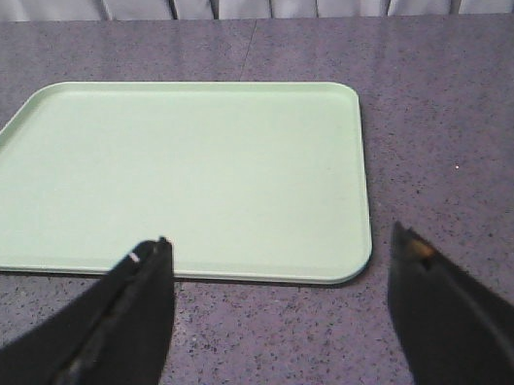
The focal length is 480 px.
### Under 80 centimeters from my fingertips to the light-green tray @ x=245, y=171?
Yep.

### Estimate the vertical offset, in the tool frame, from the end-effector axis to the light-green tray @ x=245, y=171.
Down by 11.3 centimeters.

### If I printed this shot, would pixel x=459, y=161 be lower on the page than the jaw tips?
Nope.

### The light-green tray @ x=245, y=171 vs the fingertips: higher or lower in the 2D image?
Higher.

